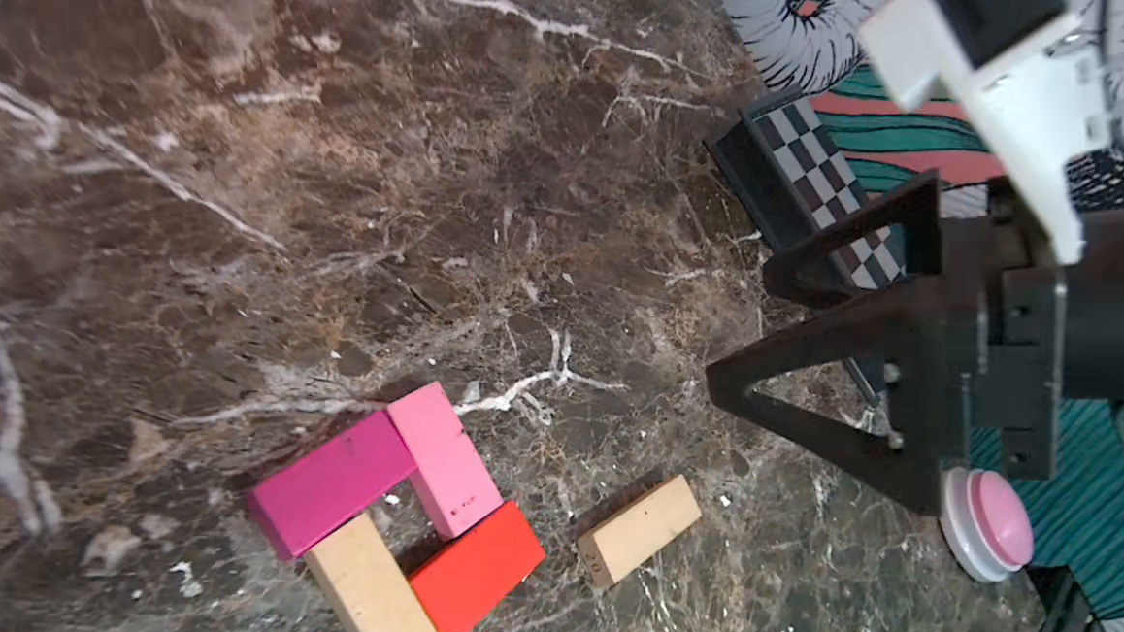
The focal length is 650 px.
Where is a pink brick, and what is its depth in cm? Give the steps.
Position in the image: (312, 499)
Opposite edges: (264, 530), (399, 438)
Apparent span = √((399 − 264)² + (530 − 438)²) = 163 px
True span ≈ 6.1 cm
Depth = focal length × true span ÷ apparent span = 650 × 6.1 ÷ 163 = 24.3 cm
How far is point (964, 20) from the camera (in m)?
0.183
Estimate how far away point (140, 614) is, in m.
0.219
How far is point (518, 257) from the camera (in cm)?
37.3
